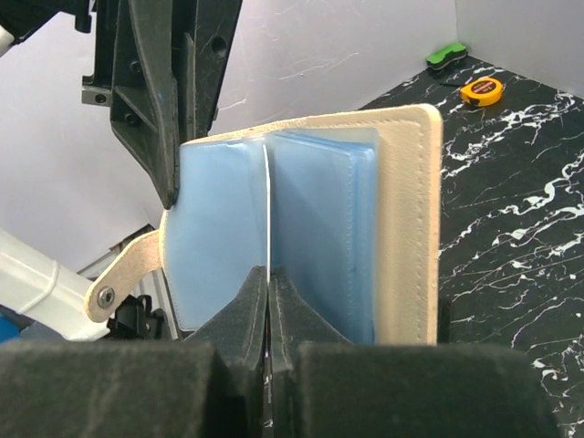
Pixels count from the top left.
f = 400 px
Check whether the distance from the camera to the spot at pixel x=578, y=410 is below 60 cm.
Yes
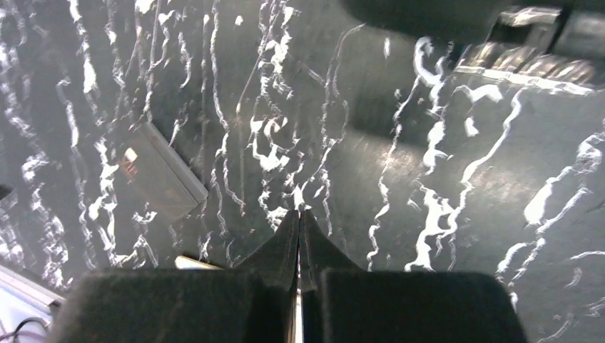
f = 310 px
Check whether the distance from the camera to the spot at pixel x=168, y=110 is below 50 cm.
Yes
